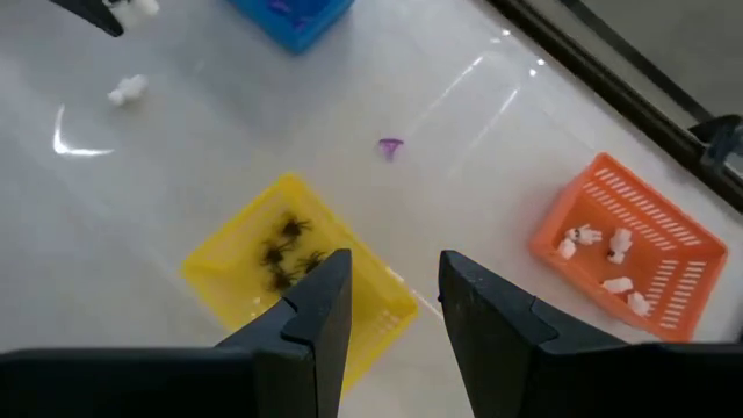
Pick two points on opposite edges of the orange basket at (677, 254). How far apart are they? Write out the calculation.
True span ≈ 11.5 cm
Opposite edges: (597, 302), (672, 204)
Span in pixels = √((672 - 597)² + (302 - 204)²) = 123 px
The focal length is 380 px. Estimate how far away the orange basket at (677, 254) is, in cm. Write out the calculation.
Distance from the camera = focal length · true span / span in pixels = 380 · 11.5 / 123 = 35.5 cm
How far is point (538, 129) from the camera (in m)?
0.406
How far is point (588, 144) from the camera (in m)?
0.412
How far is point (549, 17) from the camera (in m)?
0.424
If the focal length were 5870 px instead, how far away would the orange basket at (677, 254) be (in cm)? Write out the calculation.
Distance from the camera = focal length · true span / span in pixels = 5870 · 11.5 / 123 = 548.8 cm
